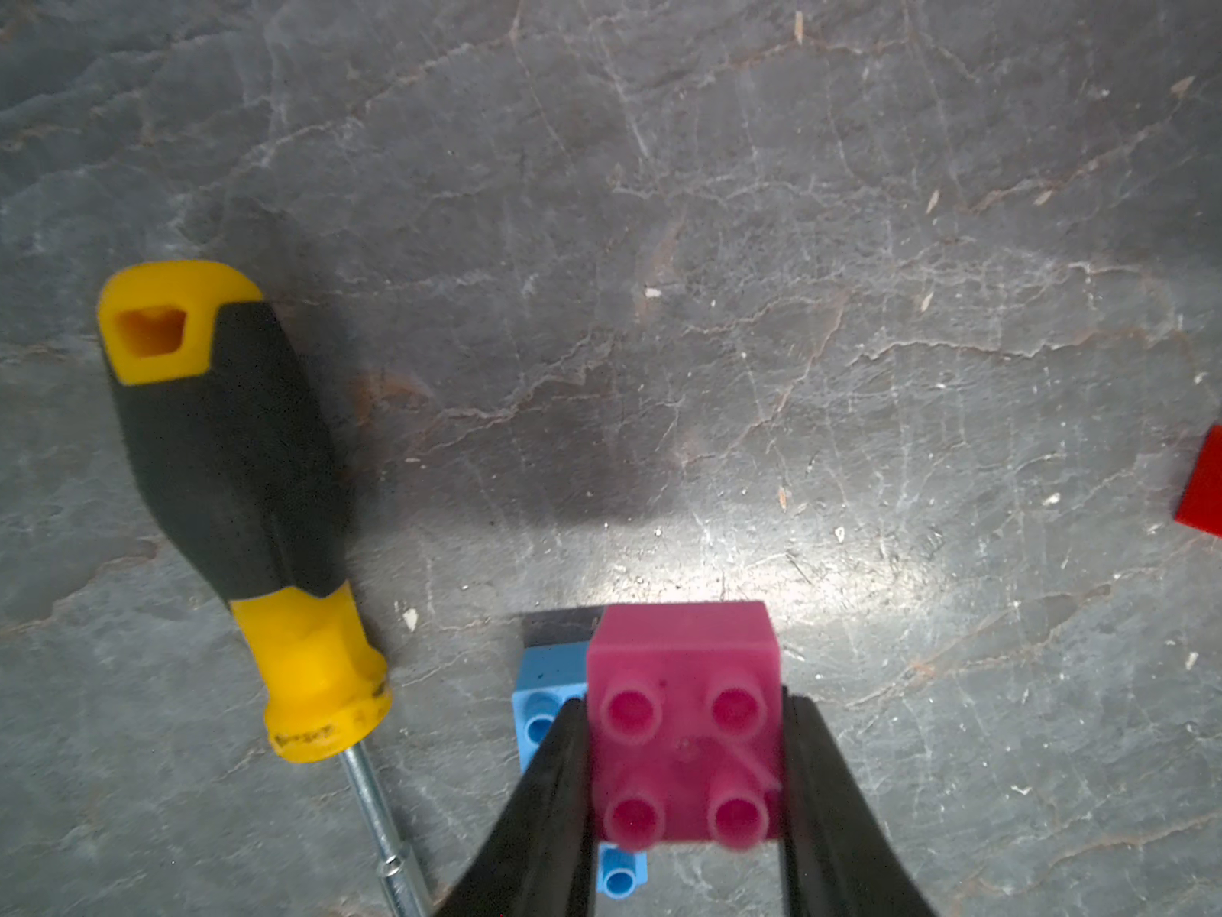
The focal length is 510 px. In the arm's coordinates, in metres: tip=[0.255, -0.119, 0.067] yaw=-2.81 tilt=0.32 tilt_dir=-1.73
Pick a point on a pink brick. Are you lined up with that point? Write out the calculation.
Pink brick: pixel (682, 663)
Going straight down, the gripper lands at: (681, 736)
Offset right in the picture ≈ -0.002 m
Offset up in the picture ≈ 0.020 m
Picture right, in the arm's axes = (cos(yaw), sin(yaw)) = (cos(-2.81), sin(-2.81)) = (-0.946, -0.326)
Picture up, in the arm's axes = (-sin(yaw), cos(yaw)) = (0.326, -0.946)
Move = offset right × picture right + offset up × picture up = -0.002 × (-0.946, -0.326) + 0.020 × (0.326, -0.946) = (0.008, -0.018) m
Goal = tip + move = (0.255, -0.119) + (0.008, -0.018) = (0.263, -0.137) m
Length of the move = √(0.008² + (-0.018)²) = 0.01970 m
Lined up (within 0.02 m)? 0.01970 < 0.02, so yes
